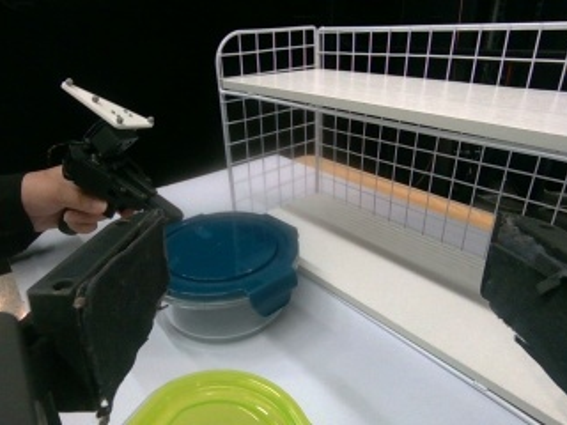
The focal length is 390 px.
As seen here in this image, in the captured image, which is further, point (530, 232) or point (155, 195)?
point (155, 195)

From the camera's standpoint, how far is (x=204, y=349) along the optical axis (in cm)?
33.8

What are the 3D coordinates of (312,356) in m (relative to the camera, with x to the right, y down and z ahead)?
(0.025, 0.123, 0.328)

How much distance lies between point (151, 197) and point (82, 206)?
75 mm

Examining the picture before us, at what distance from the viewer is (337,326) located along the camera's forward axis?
36.0 centimetres

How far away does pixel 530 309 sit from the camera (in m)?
0.078

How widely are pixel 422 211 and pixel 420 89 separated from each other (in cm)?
22.5

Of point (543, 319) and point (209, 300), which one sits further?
point (209, 300)

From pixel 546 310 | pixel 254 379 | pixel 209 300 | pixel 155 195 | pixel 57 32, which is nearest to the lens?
pixel 546 310

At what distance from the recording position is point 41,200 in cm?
42.0

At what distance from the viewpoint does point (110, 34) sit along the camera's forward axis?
1.101m

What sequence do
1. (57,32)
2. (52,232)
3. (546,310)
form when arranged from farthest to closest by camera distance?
(57,32) → (52,232) → (546,310)

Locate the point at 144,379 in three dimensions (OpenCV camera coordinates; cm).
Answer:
(-11.3, 13.6, 31.2)

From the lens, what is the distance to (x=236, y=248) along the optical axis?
358 millimetres

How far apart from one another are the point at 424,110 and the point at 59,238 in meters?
0.492

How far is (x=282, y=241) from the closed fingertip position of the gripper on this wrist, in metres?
0.259

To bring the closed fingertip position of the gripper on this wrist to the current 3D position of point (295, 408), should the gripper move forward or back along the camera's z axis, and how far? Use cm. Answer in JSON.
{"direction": "forward", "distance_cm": 10.5}

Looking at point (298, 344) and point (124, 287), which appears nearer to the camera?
point (124, 287)

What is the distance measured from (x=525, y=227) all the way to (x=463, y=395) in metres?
0.261

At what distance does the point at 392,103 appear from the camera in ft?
0.952

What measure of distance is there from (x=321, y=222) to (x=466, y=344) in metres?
0.243

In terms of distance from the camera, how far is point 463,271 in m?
0.403

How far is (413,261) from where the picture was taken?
42.4cm

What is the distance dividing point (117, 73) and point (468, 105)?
44.37 inches

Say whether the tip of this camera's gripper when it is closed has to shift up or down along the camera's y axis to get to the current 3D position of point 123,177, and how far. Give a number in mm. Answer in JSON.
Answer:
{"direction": "up", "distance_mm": 46}

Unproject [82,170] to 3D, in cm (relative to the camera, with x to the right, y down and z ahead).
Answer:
(-20.3, -4.2, 38.7)

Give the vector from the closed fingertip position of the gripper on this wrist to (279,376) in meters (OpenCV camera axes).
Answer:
(-0.013, 0.125, 0.199)
